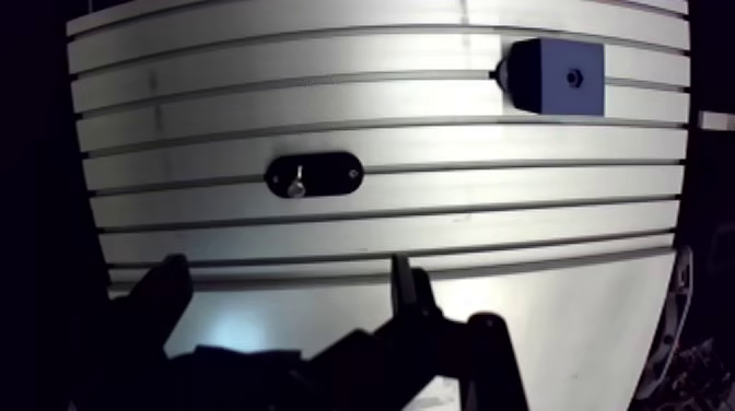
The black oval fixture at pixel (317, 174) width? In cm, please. Maybe 4.6 cm.
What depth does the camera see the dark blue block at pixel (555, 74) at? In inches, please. About 13.8 in from the camera.
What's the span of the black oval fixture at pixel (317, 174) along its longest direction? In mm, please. Probably 105 mm.
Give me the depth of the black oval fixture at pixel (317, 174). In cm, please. It's roughly 43.4 cm from the lens.
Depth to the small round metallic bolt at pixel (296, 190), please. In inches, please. Close to 15.8 in.
